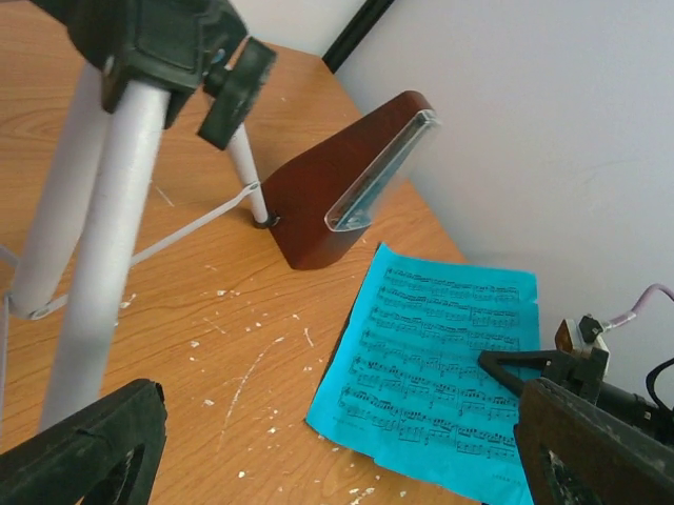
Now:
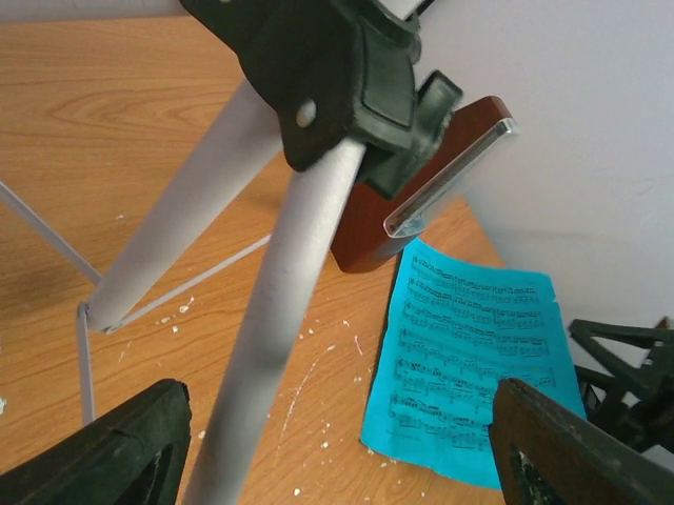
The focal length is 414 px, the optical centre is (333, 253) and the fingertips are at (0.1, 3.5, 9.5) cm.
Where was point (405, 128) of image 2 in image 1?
[190, 71]
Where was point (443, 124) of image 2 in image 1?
[261, 81]
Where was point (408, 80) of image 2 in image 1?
[191, 34]
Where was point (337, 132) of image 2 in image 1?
[120, 73]
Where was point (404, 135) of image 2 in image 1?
[189, 77]
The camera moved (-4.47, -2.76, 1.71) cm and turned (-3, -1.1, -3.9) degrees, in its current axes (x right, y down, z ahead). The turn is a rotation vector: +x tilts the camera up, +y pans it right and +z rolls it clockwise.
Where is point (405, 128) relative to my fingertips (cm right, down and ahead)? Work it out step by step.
Same point in image 1: (190, 71)
Lens distortion: small
With the camera's turn undone = (190, 71) rotated by (3, 1.1, 3.9) degrees = (209, 36)
Parallax in x = 209 - 405 = -196 px
Pixels from centre = 209 - 333 = -124 px
Depth = (focal length · move right - pixels from centre · move ahead) / parallax = (414 · (-4.47) - (-124) · 1.71) / (-196) = (-1850.58 - (-212.04)) / (-196) = -1638.54 / (-196) = 8.4 cm
Right of the camera = (x - centre x) · depth / focal length = (405 - 333) · 8.4 / 414 = 1.5 cm
Down from the camera = (y - centre y) · depth / focal length = (128 - 253) · 8.4 / 414 = -2.5 cm
Offset = (right, down, depth) - fingertips = (1.5, -2.5, 8.4) - (0.1, 3.5, 9.5) = (1.4, -6.0, -1.1) cm
Between the fingers? no
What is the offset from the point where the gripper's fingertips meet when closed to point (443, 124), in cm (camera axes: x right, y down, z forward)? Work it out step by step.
Same point in image 1: (261, 81)
Lens distortion: small
With the camera's turn undone = (261, 81) rotated by (3, 1.1, 3.9) degrees = (280, 51)
Parallax in x = 280 - 443 = -163 px
Pixels from centre = 280 - 333 = -53 px
Depth = (focal length · move right - pixels from centre · move ahead) / parallax = (414 · (-4.47) - (-53) · 1.71) / (-163) = (-1850.58 - (-90.63)) / (-163) = -1759.95 / (-163) = 10.8 cm
Right of the camera = (x - centre x) · depth / focal length = (443 - 333) · 10.8 / 414 = 2.9 cm
Down from the camera = (y - centre y) · depth / focal length = (124 - 253) · 10.8 / 414 = -3.4 cm
Offset = (right, down, depth) - fingertips = (2.9, -3.4, 10.8) - (0.1, 3.5, 9.5) = (2.8, -6.9, 1.3) cm
Between the fingers? no
